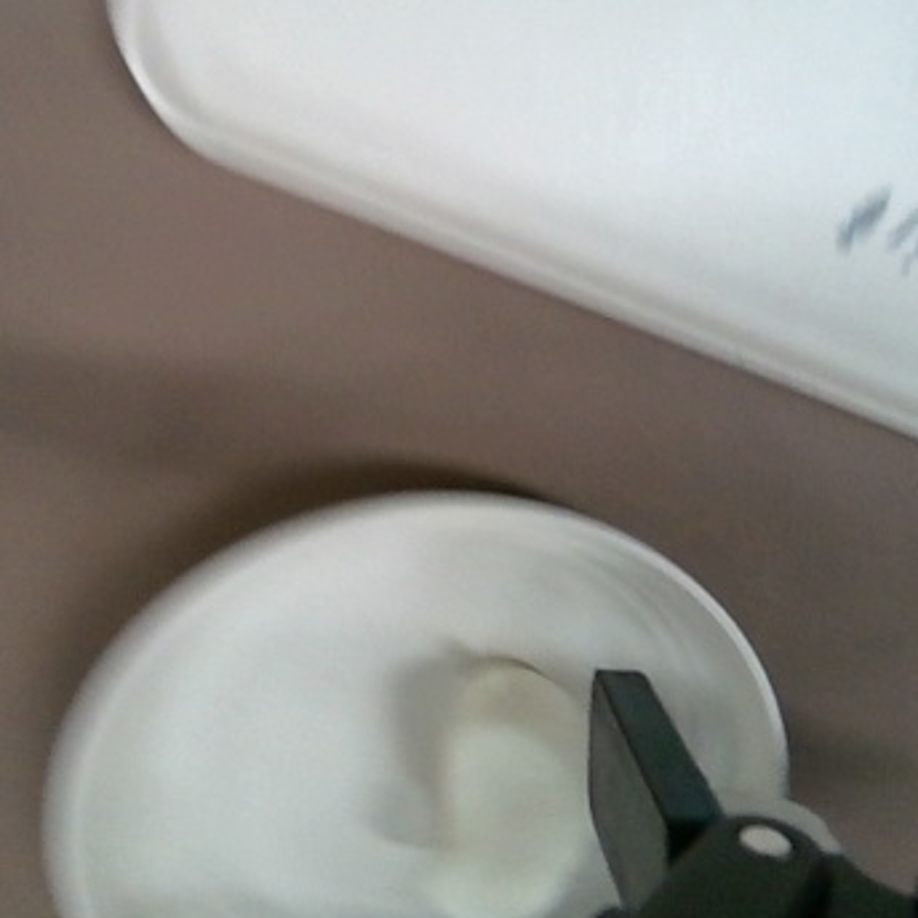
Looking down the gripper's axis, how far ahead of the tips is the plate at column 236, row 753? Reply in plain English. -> Moving straight along its axis, the tool tip reaches the level of the plate at column 236, row 753 after 5 inches.
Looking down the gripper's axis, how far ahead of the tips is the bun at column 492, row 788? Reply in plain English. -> Moving straight along its axis, the tool tip reaches the level of the bun at column 492, row 788 after 5 inches.
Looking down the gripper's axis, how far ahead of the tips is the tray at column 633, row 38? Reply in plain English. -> Moving straight along its axis, the tool tip reaches the level of the tray at column 633, row 38 after 4 inches.
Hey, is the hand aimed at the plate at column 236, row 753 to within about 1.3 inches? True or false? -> false
